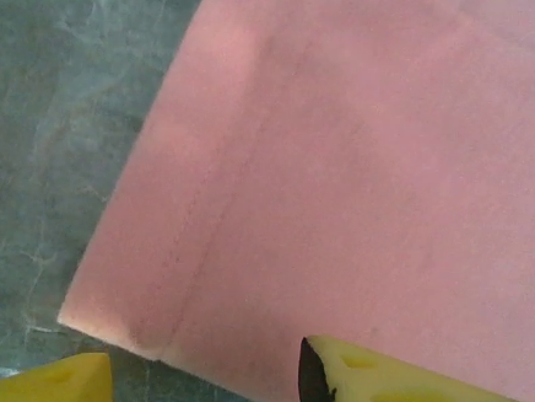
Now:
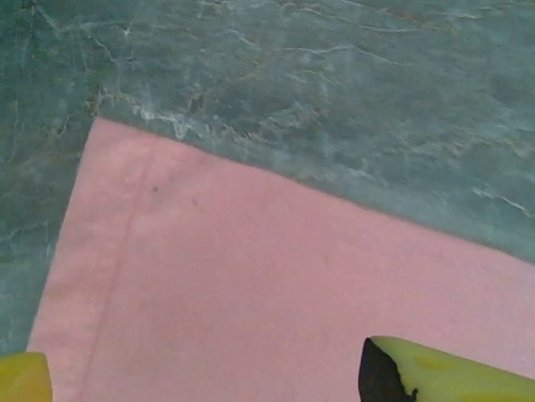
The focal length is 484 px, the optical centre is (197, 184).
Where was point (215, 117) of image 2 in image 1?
out of view
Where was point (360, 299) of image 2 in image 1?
out of view
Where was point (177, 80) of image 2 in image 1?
out of view
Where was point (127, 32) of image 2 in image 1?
out of view
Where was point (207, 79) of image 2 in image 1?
out of view
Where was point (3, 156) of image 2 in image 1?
out of view
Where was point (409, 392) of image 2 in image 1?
on the gripper
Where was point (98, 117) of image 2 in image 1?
out of view
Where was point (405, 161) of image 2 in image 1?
out of view
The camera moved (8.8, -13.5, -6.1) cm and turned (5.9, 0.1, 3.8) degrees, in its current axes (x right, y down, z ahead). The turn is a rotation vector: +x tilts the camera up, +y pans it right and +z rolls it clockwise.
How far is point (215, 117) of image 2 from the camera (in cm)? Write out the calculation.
In image 1: out of view, so can't triangulate
Depth by eye ≈ 17.6 cm
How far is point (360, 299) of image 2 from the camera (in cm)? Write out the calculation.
In image 1: out of view, so can't triangulate
Depth by eye ≈ 17.3 cm
